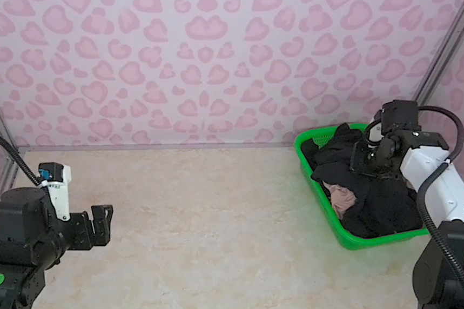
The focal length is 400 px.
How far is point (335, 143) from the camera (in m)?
1.093
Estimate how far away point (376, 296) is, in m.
0.932
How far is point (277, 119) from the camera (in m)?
1.195
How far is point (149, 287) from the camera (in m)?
0.945
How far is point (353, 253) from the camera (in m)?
0.990
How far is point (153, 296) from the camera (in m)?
0.936
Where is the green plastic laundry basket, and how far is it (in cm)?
(320, 136), 114.3 cm
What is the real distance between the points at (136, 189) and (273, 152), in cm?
42.8
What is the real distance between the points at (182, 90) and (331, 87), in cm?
41.3
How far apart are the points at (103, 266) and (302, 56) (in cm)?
73.1
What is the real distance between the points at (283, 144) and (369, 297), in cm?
52.1
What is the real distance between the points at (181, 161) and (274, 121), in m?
0.300
